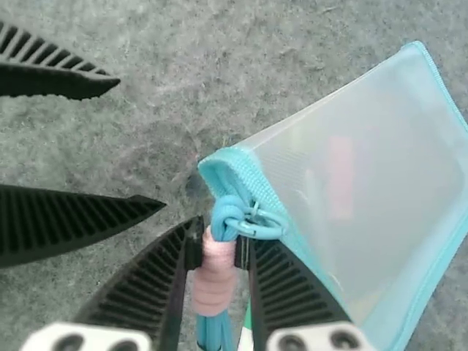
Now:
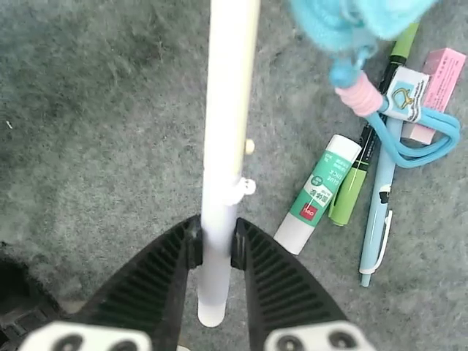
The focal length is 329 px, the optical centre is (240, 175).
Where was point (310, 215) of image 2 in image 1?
hidden
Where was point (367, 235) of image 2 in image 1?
hidden
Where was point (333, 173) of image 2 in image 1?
hidden
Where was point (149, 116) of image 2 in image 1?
[78, 269]
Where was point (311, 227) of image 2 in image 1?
hidden
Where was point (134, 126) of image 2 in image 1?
[64, 284]
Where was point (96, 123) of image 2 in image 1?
[24, 290]
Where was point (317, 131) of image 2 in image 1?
hidden
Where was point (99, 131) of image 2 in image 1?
[28, 298]
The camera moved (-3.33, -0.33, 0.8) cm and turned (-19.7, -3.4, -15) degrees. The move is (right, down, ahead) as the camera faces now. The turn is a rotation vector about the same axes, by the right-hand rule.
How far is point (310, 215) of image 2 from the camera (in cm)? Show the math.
In image 1: hidden, so can't triangulate
Estimated depth ≈ 21.0 cm
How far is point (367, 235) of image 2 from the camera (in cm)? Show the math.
In image 1: hidden, so can't triangulate
Estimated depth ≈ 23.5 cm
